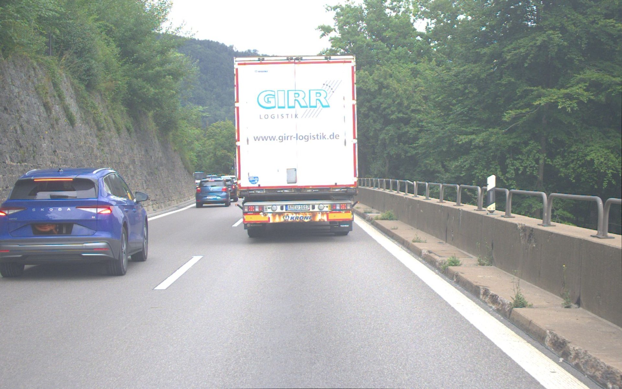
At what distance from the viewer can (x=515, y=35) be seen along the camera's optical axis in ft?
186

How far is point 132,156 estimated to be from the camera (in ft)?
148

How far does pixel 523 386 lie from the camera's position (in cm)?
792

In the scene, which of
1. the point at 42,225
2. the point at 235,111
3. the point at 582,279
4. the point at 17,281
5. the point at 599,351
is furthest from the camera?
the point at 235,111

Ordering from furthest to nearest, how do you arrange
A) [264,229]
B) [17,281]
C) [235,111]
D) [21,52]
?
[21,52]
[264,229]
[235,111]
[17,281]

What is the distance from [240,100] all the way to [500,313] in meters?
11.3

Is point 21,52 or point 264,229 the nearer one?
point 264,229

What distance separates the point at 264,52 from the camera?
2228 centimetres

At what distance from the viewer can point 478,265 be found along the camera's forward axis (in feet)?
52.6

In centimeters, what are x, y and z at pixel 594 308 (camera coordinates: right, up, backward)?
(278, -114, -1079)

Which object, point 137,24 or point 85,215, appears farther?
point 137,24

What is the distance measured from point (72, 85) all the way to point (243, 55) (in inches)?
595

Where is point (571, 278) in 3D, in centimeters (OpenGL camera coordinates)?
(279, -93, -1180)

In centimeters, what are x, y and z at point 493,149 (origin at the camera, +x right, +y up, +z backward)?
(918, 202, -5508)

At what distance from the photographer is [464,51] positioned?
207ft

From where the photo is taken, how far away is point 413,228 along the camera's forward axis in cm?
2630

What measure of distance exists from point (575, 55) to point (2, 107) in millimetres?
35240

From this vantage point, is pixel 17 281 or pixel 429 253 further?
pixel 429 253

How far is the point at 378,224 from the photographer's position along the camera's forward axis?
30.6 m

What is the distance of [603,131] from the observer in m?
55.5

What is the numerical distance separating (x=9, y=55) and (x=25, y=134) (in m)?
2.18

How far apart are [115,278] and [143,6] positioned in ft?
113

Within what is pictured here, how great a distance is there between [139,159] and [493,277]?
110 ft
